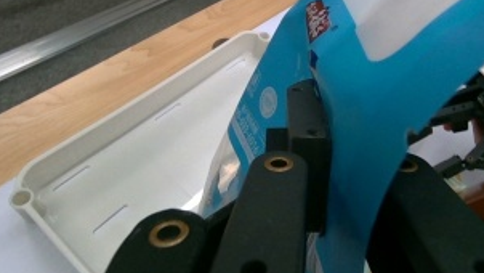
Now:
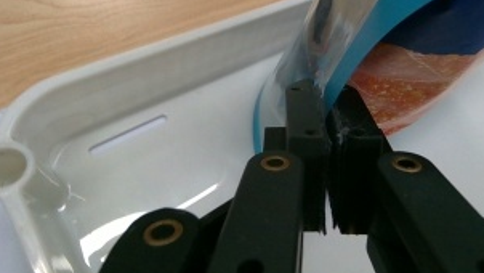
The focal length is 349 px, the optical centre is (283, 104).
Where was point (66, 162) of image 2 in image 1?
[43, 197]
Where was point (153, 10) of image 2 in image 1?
[73, 113]
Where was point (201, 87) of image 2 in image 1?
[105, 148]
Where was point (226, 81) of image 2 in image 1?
[118, 142]
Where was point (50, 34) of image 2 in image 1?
[18, 140]
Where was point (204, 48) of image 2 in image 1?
[99, 131]
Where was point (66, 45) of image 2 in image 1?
[29, 144]
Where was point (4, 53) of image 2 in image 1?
out of view
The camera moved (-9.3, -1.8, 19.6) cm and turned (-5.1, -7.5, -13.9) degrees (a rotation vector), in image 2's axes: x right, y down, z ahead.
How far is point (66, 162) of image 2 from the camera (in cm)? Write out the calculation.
In image 1: (43, 197)
Lens distortion: small
With the camera's turn undone = (43, 197) rotated by (5.1, 7.5, 13.9) degrees = (97, 109)
Disparity in y = 109 - 162 = -53 px
Pixels from centre = 109 - 104 = 5 px
Depth = (focal length * move down - pixels from centre * move ahead) / disparity = (349 * (-1.8) - 5 * 19.6) / (-53) = (-628.2 - 98) / (-53) = -726.2 / (-53) = 13.7 cm
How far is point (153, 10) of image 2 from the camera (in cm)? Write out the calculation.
In image 1: (73, 113)
Lens distortion: small
With the camera's turn undone = (73, 113) rotated by (5.1, 7.5, 13.9) degrees = (137, 40)
Disparity in y = 40 - 10 = 30 px
Pixels from centre = 40 - 104 = -64 px
Depth = (focal length * move down - pixels from centre * move ahead) / disparity = (349 * (-1.8) - (-64) * 19.6) / 30 = (-628.2 - (-1254.4)) / 30 = 626.2 / 30 = 20.9 cm
